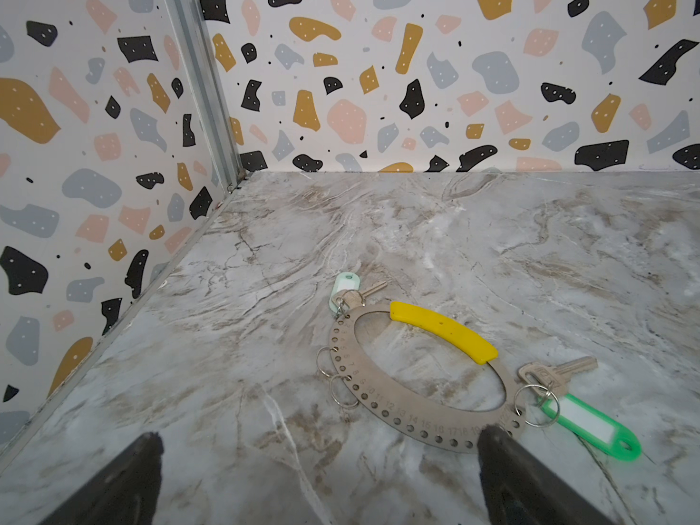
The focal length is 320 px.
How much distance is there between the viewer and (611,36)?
389mm

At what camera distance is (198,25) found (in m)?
0.41

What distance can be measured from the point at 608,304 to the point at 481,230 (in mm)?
120

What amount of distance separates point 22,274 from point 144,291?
13.6 cm

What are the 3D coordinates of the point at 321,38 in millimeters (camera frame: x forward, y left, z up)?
(417, 40, 271)

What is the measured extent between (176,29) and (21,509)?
0.48 meters

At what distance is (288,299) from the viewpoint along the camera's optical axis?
0.937 feet

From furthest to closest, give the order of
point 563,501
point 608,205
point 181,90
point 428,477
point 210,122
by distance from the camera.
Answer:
point 210,122, point 181,90, point 608,205, point 428,477, point 563,501

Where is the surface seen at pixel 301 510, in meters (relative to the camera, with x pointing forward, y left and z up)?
(0.166, 0.027, -0.124)

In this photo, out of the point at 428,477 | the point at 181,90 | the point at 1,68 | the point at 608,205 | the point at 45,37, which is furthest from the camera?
the point at 181,90

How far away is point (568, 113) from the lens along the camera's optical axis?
1.429ft

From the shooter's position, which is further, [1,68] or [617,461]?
[1,68]

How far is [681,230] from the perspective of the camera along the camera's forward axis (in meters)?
0.33

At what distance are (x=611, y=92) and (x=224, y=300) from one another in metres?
0.50

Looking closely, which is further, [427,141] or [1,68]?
[427,141]

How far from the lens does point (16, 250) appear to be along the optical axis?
24.0 centimetres

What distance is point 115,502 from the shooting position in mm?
66

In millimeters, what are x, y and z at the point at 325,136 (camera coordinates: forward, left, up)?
(490, 42, 179)

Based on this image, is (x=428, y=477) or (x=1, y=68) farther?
(x=1, y=68)

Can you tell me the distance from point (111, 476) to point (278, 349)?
177 mm

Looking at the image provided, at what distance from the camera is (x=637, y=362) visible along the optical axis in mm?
229

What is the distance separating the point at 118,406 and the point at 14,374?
124 mm

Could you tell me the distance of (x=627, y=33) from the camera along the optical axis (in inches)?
15.20
